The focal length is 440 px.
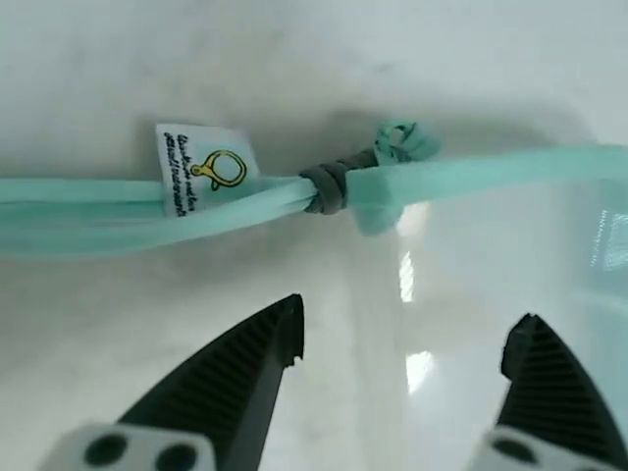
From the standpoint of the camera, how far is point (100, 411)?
5.81 inches

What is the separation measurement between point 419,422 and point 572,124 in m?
0.158

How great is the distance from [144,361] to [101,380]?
1.4cm

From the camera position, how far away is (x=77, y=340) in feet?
0.474

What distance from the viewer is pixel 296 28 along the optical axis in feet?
0.549

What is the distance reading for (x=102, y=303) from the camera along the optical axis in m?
0.147

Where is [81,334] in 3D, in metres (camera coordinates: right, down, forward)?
(-0.079, 0.032, 0.145)

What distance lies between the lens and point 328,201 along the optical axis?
14.8 centimetres

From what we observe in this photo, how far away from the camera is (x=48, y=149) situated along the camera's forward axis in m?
0.139

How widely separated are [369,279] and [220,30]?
108mm

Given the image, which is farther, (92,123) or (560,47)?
(560,47)

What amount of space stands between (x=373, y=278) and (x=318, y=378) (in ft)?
0.148

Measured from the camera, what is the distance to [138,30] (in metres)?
0.148

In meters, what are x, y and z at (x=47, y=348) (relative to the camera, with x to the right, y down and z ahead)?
(-0.088, 0.036, 0.141)

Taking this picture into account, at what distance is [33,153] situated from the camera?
13.7 centimetres

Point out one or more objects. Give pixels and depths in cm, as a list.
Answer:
- white tag (201,170): 14.9 cm

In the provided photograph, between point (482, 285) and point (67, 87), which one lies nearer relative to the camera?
point (67, 87)
